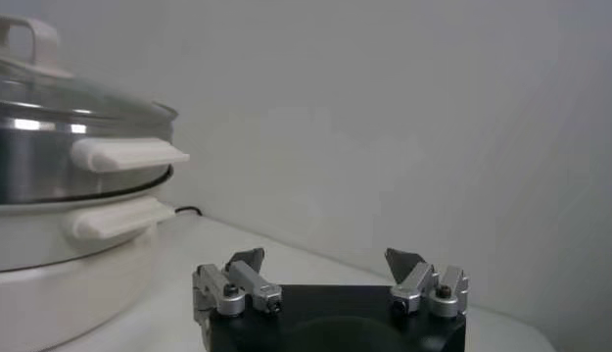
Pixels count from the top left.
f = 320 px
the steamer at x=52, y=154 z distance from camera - 9.4 in
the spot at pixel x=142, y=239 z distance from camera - 13.7 in
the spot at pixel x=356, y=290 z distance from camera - 6.4 in
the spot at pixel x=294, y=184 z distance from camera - 23.6 in
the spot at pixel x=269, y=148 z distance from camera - 23.8 in
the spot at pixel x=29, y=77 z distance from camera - 10.6 in
